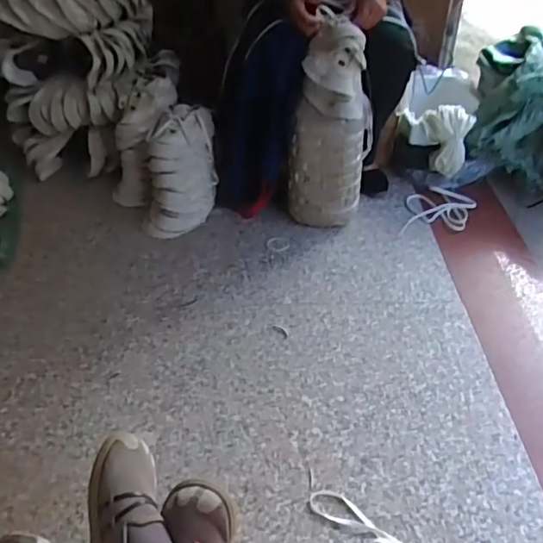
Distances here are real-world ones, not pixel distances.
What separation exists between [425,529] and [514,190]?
108.4 centimetres

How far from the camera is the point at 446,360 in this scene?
1105 millimetres

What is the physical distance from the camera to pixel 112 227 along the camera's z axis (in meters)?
1.44

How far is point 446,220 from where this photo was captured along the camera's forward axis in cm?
148.5

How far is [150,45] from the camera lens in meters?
1.78

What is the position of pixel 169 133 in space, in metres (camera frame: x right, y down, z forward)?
(-0.256, -0.346, 1.427)

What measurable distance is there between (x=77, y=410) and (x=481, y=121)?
1284mm

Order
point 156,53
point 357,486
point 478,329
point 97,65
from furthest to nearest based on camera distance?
point 156,53 > point 97,65 > point 478,329 > point 357,486

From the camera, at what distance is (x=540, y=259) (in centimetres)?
142.2

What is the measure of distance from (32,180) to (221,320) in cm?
79.7

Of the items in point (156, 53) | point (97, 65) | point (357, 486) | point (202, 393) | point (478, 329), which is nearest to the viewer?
point (357, 486)

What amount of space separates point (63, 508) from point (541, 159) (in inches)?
57.45

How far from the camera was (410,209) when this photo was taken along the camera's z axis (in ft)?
5.04

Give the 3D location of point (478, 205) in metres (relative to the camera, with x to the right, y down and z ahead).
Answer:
(0.565, -0.180, 1.552)

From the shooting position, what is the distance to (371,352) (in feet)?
3.67

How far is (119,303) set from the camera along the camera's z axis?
3.997 ft

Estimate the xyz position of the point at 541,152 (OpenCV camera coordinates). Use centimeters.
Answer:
(75.4, -33.3, 159.0)

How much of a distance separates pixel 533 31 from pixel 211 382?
171.8 cm

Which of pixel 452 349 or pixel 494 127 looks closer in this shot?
pixel 452 349

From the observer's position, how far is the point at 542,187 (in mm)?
1600

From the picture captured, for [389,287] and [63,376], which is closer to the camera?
[63,376]

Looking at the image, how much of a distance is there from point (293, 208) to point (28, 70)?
0.87 metres

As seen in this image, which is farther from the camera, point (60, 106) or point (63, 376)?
point (60, 106)
